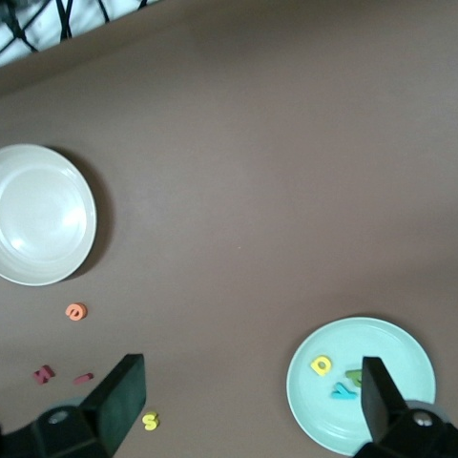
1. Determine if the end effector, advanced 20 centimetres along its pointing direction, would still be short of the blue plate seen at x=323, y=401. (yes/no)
yes
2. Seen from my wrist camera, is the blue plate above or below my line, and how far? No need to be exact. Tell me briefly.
Around 22 centimetres down, I think.
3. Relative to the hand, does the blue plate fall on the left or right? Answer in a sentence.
For the blue plate, it's right.
